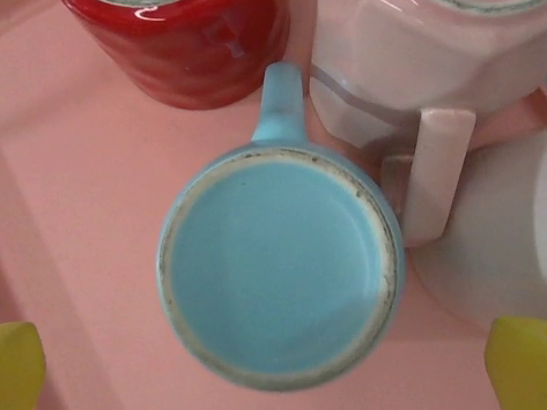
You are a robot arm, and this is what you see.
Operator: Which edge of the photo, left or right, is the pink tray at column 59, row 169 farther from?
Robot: Right
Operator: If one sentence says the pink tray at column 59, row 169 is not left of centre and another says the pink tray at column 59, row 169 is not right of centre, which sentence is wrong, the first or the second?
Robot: The first
